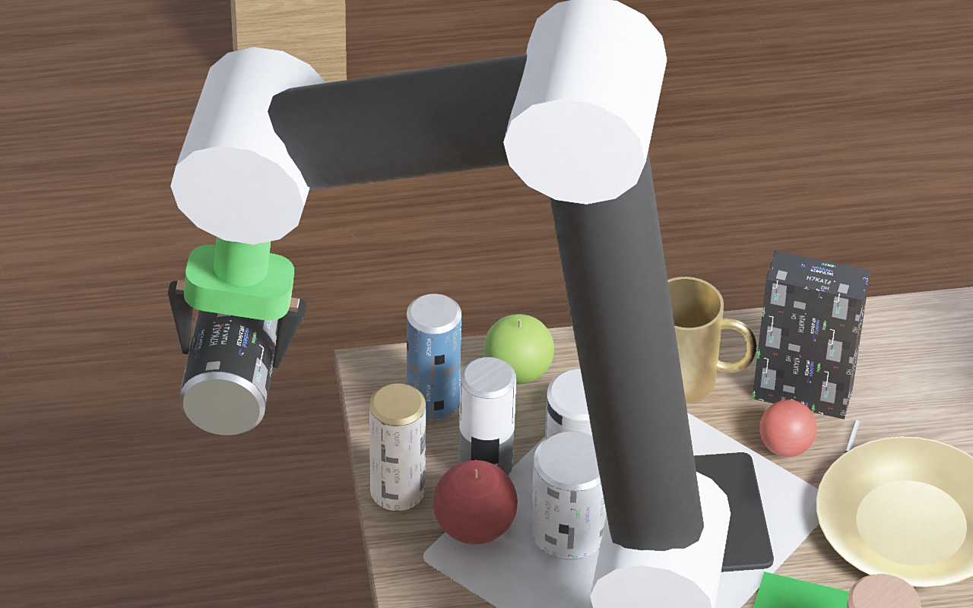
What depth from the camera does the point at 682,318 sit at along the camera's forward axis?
331.9 centimetres

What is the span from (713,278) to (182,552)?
31.64 inches

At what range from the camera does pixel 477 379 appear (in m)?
3.144

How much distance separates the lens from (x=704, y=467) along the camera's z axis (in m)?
3.241

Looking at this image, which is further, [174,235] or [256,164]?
[174,235]

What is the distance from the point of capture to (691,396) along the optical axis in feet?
10.833

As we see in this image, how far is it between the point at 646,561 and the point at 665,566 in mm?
17

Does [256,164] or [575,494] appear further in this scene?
[575,494]

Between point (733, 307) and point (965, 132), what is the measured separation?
0.467 meters

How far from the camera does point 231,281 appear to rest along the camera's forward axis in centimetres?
277.3

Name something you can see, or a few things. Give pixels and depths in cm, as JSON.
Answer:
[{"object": "can", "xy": [435, 353], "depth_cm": 321.1}]

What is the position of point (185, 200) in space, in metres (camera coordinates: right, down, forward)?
(-0.243, -0.084, 2.676)

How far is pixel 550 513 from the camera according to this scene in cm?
312.2

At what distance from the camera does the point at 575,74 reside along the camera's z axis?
98.88 inches

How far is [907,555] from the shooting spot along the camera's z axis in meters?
3.175

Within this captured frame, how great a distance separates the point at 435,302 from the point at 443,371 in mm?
70

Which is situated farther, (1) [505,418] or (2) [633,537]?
(1) [505,418]

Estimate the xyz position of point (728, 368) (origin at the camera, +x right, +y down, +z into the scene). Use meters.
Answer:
(0.241, 0.065, 3.303)
